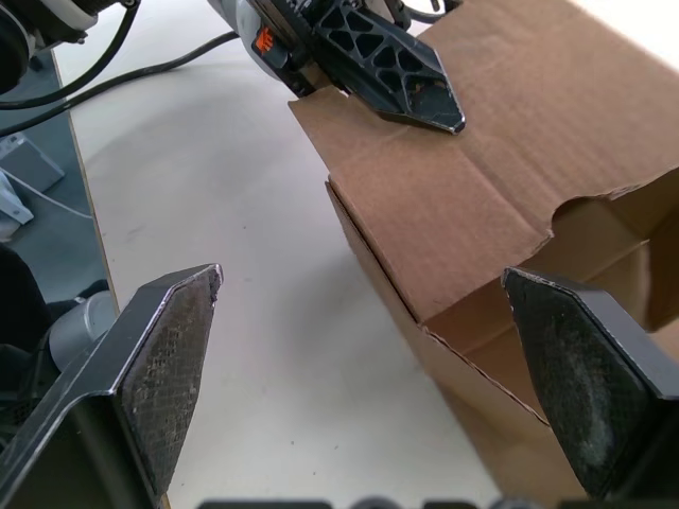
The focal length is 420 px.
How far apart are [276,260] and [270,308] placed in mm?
26

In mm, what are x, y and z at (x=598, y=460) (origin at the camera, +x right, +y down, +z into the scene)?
(44, 35, 68)

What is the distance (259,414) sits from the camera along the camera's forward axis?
0.610 ft

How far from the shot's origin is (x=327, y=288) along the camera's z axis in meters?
0.207

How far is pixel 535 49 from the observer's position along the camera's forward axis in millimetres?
140

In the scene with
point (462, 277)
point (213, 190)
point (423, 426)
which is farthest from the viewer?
point (213, 190)

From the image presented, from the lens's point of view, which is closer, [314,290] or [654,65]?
[654,65]

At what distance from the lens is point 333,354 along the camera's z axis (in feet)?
0.630

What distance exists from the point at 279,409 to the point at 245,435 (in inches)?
0.73

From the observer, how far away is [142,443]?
0.062 metres

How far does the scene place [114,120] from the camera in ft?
0.976

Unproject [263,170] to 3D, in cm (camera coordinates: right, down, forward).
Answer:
(-4.5, -4.9, 25.0)

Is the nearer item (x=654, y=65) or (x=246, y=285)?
(x=654, y=65)

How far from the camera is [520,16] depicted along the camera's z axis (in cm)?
14.7

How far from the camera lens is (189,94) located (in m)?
0.294

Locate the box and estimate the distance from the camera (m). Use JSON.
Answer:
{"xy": [509, 180], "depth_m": 0.124}

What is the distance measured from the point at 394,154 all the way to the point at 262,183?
0.406ft
